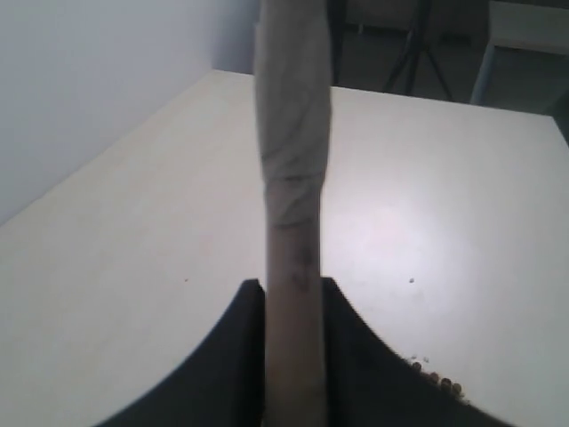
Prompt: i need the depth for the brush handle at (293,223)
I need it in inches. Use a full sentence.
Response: The z-distance from the camera to the brush handle at (293,223) is 3.6 inches.

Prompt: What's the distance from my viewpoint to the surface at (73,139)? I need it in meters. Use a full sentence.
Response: The surface at (73,139) appears at a camera distance of 0.597 meters.

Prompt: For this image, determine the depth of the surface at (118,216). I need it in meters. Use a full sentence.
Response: The distance from the camera to the surface at (118,216) is 0.537 meters.

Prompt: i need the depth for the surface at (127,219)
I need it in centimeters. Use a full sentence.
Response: From where the picture was taken, the surface at (127,219) is about 53.3 centimeters away.

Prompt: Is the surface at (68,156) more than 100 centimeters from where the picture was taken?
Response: no

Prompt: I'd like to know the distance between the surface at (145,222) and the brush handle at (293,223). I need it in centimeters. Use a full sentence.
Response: The vector from the surface at (145,222) to the brush handle at (293,223) has a length of 46.9 centimeters.

